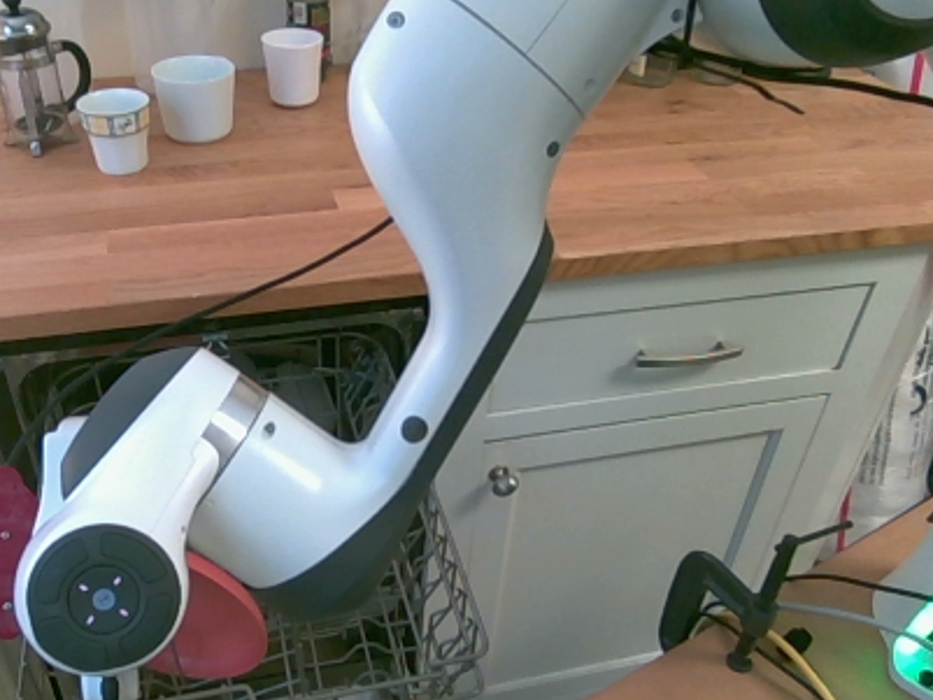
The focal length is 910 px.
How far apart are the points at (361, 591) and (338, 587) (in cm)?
2.1
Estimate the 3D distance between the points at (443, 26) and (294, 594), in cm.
29.5
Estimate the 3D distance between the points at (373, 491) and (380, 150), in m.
0.18
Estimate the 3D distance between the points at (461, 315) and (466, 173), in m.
0.07
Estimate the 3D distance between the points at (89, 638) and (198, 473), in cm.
9.3
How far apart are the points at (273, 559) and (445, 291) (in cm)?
17.0
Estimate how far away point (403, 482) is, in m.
0.48
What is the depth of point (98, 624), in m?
0.42
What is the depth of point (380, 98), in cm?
39.8
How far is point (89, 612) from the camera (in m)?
0.42
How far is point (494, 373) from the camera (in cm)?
45.8
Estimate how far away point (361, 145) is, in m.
0.42
